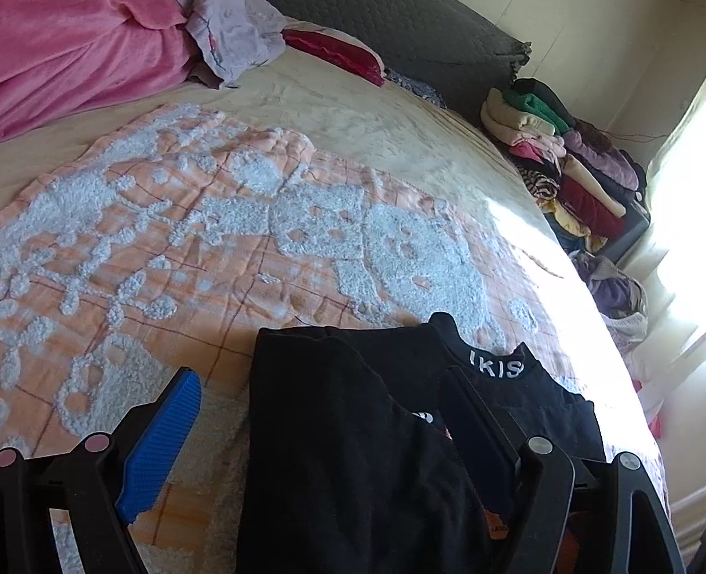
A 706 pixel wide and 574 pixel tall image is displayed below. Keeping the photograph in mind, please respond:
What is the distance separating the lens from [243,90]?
586mm

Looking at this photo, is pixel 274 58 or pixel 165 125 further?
pixel 274 58

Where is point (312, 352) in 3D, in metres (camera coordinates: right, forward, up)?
(-0.024, 0.211, -0.039)

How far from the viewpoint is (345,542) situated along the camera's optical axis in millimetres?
142

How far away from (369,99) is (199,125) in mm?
711

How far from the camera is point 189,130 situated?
0.381 m

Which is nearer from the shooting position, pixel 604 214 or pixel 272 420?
pixel 272 420

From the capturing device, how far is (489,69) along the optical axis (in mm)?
1590

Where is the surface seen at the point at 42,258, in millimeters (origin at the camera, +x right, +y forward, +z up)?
(-223, 181, 20)

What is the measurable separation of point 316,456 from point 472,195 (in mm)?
713

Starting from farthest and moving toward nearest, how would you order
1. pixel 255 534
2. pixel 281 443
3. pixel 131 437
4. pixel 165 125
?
pixel 165 125 → pixel 281 443 → pixel 255 534 → pixel 131 437

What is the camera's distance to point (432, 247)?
1.502 feet

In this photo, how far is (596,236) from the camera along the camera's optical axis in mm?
1563

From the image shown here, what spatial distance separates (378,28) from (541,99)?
0.900 m

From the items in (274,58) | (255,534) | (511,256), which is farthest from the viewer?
(274,58)

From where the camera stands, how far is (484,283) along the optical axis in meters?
0.469

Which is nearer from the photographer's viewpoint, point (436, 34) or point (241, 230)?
point (241, 230)

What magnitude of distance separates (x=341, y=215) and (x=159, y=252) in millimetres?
220

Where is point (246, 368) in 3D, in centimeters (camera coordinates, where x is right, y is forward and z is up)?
(-6.9, 21.9, -5.3)

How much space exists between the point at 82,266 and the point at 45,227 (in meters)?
0.060

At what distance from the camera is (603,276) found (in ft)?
4.482

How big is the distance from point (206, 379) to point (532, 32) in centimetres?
248.7

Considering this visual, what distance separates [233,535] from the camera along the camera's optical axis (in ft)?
0.479
